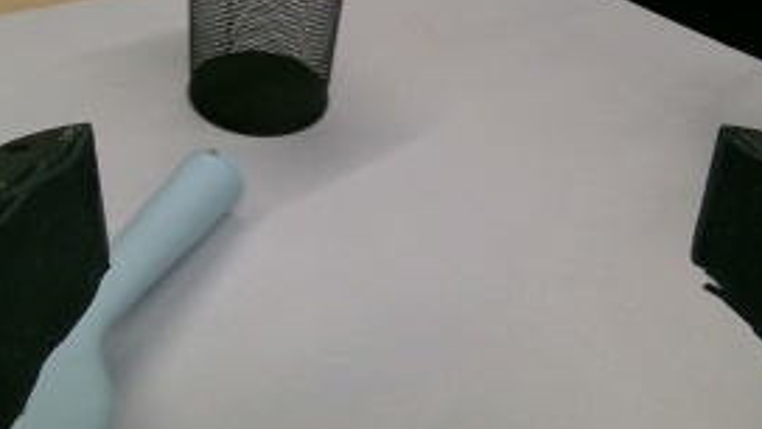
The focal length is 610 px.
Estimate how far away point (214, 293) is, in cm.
24.9
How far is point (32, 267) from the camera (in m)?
0.073
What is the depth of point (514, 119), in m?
0.393
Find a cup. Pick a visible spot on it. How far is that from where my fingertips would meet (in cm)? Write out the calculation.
Where the fingertips would meet: pixel (412, 186), depth: about 11.4 cm
Cup: pixel (256, 4), depth: about 28.8 cm
Forward = object depth - fingertip depth = 28.8 - 11.4 = 17.4 cm
Right of the fingertips: about -5.9 cm
Down from the fingertips: about -7.5 cm
Straight-line distance = sqrt(forward^2 + right^2 + down^2) = sqrt(17.4^2 + (-5.9)^2 + (-7.5)^2) = 19.8 cm
